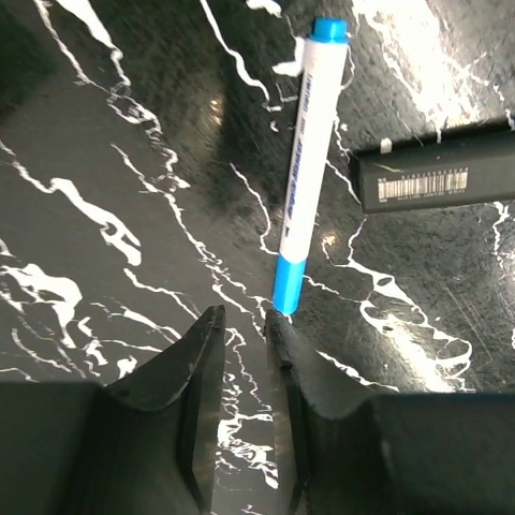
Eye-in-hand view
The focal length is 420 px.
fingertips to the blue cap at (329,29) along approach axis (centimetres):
6
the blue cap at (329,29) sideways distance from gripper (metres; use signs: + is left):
-0.03
